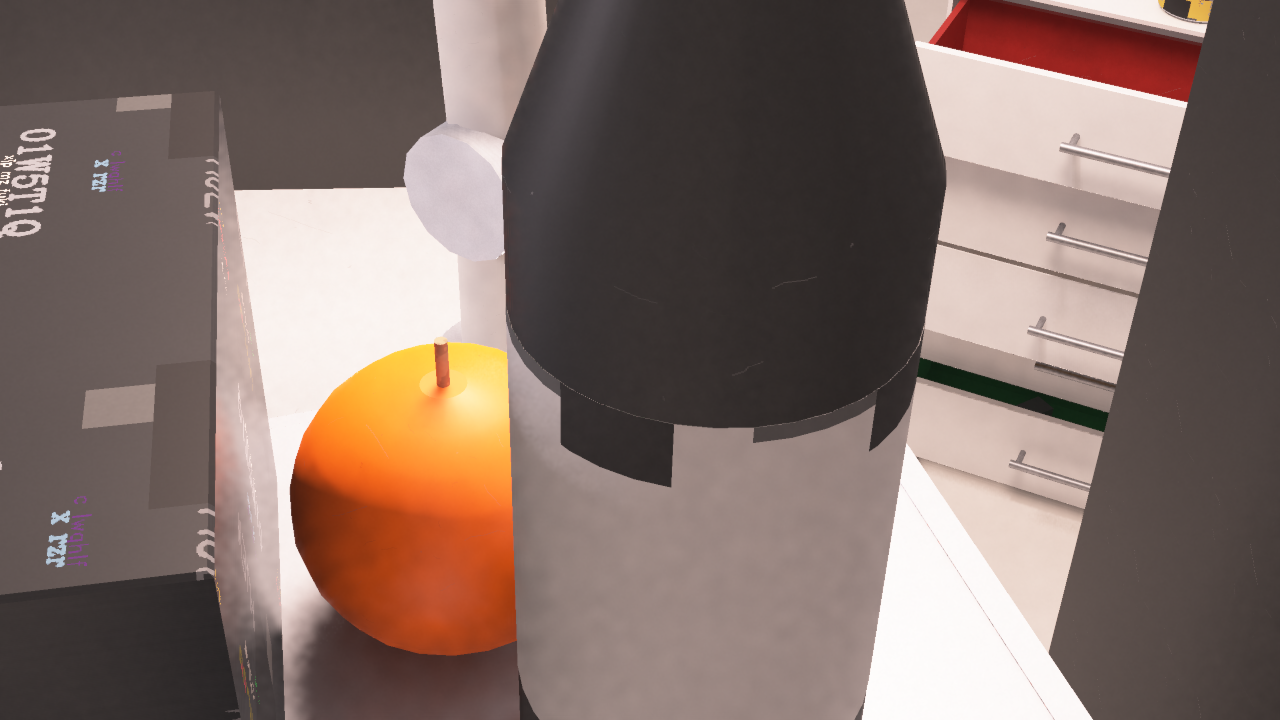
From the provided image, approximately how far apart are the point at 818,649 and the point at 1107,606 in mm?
1092

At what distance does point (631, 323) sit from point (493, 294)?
24.75 inches

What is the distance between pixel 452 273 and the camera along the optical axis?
100.4 centimetres

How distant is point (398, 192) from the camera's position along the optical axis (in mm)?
1074

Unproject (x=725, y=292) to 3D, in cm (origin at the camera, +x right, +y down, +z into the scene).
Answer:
(1.0, -0.8, 20.2)

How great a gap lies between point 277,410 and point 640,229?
2.379 feet

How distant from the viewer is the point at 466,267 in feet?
2.730

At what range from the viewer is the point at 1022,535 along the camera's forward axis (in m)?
2.207

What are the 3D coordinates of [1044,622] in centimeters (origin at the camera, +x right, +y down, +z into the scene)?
(50.6, 32.8, 208.4)

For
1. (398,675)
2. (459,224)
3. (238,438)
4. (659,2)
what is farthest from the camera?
(459,224)

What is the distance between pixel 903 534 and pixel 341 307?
2.145 feet

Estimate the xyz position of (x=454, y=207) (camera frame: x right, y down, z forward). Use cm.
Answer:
(-8.9, -7.3, 79.6)

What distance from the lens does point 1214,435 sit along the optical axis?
1071mm

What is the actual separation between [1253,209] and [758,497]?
2.841ft

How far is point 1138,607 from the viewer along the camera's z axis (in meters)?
1.214

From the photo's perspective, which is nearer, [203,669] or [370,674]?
[203,669]

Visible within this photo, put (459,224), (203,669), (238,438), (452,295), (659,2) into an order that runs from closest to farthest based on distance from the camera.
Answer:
(659,2)
(203,669)
(238,438)
(459,224)
(452,295)

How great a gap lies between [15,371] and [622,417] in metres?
0.094

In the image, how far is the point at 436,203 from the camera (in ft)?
2.632

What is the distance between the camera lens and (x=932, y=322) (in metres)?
2.086

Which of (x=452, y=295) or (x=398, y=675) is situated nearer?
(x=398, y=675)

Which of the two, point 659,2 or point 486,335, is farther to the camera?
point 486,335

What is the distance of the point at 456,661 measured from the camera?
1.099 feet
